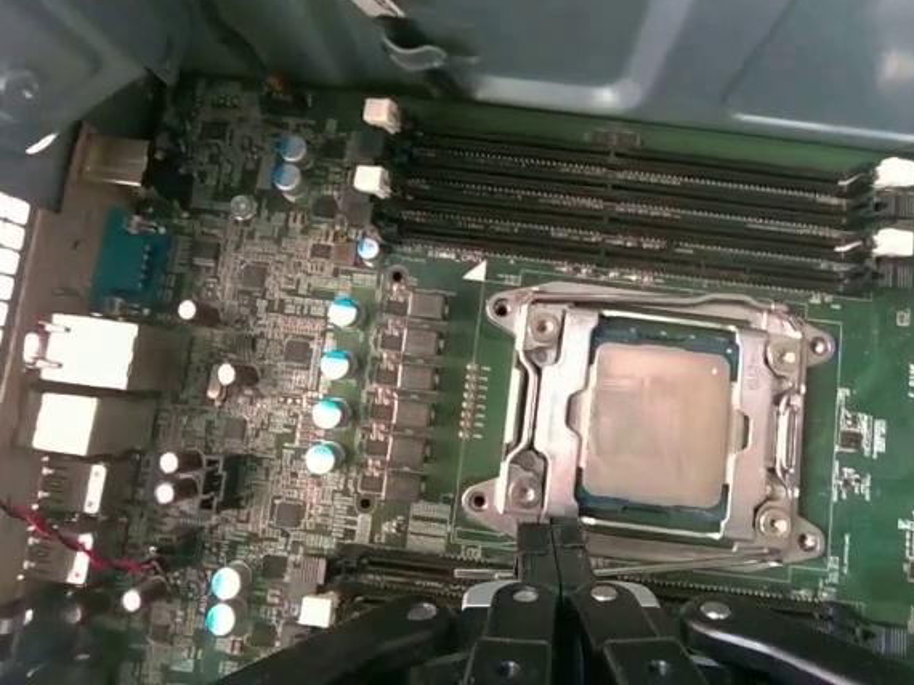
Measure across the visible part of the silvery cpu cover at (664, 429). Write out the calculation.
Real size ≈ 8.2 cm
Endpoints: (507, 417), (800, 441)
Apparent size = √((800 − 507)² + (441 − 417)²) = 294 px
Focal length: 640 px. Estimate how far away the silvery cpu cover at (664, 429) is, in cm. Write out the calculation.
Depth = focal length × real size ÷ apparent size = 640 × 8.2 ÷ 294 = 17.9 cm
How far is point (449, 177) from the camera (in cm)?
19.0
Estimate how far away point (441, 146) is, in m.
0.192
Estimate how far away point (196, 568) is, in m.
0.178
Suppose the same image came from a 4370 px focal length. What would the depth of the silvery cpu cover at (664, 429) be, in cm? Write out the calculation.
Depth = focal length × real size ÷ apparent size = 4370 × 8.2 ÷ 294 = 121.9 cm
